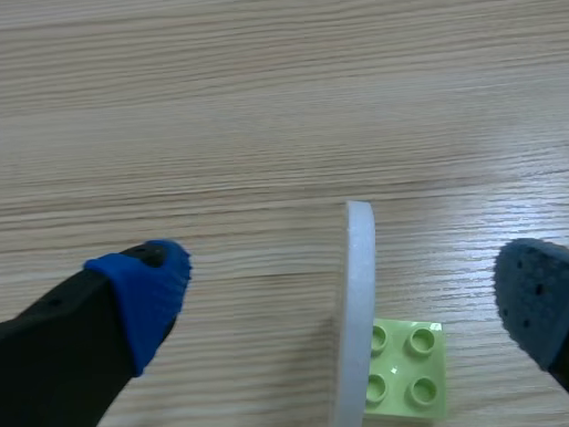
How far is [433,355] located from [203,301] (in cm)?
9.4

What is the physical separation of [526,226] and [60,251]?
20.4 cm

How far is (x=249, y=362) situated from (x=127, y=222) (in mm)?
88

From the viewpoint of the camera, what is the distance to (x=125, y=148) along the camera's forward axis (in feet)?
0.74

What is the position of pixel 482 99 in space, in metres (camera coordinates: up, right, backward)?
(0.055, 0.094, -0.205)

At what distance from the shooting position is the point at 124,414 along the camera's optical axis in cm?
16.6

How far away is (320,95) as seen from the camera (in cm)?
22.6

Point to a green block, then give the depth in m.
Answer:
(406, 366), 0.148 m

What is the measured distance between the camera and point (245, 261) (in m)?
0.19

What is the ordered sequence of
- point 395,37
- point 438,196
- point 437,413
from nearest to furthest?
1. point 437,413
2. point 438,196
3. point 395,37

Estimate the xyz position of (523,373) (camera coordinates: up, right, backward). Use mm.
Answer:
(-56, 84, -145)

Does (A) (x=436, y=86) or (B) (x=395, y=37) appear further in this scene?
(B) (x=395, y=37)

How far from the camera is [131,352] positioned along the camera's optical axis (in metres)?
0.10

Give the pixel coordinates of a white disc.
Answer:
(354, 310)

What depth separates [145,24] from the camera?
27.1 cm

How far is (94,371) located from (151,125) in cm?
16.9

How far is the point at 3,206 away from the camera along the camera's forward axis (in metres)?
0.22

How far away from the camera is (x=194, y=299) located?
18.4 centimetres

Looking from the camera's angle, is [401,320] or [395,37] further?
[395,37]
